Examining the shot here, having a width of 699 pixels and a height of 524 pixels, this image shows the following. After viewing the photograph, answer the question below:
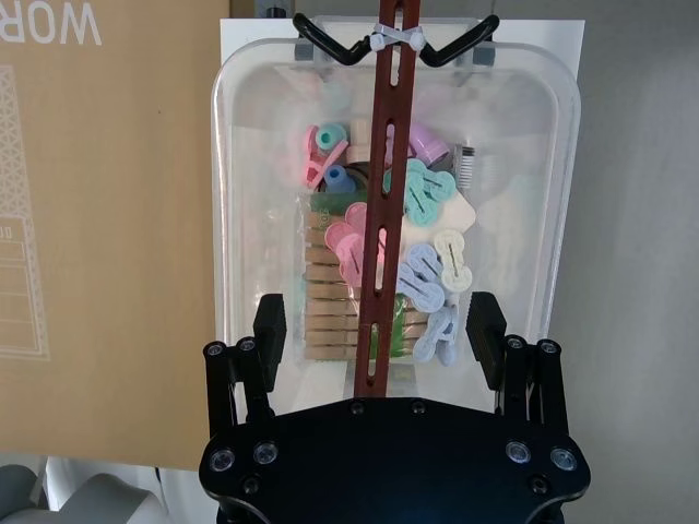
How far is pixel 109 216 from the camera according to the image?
45.3 centimetres

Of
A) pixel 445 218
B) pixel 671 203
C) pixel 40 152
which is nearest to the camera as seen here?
pixel 445 218

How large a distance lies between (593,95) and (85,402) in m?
1.006

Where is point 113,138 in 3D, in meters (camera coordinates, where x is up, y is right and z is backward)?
(0.127, -0.239, -0.434)

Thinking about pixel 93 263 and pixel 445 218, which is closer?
pixel 445 218

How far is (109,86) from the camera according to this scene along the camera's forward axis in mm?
422

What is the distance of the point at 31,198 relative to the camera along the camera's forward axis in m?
0.456

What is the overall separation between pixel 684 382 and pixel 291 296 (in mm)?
1078

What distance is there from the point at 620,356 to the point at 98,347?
3.560ft

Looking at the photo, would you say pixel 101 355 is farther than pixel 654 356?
No

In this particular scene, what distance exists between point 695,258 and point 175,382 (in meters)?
1.088

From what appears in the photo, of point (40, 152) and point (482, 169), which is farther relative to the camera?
point (40, 152)

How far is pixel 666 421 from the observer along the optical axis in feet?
3.371

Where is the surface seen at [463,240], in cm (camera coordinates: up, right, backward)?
(1.9, 9.9, -36.4)

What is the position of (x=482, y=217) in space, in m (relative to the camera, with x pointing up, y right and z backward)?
(0.039, 0.118, -0.375)

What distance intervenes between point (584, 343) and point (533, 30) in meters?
0.888

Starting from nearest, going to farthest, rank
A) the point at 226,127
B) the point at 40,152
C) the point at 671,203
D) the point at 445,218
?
the point at 226,127 → the point at 445,218 → the point at 40,152 → the point at 671,203

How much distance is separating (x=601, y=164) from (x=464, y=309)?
724 mm

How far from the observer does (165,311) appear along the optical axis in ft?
1.547

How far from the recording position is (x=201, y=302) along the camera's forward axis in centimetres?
46.5

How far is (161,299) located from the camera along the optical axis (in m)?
0.469

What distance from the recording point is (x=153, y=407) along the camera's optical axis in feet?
1.644

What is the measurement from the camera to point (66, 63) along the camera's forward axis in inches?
16.56
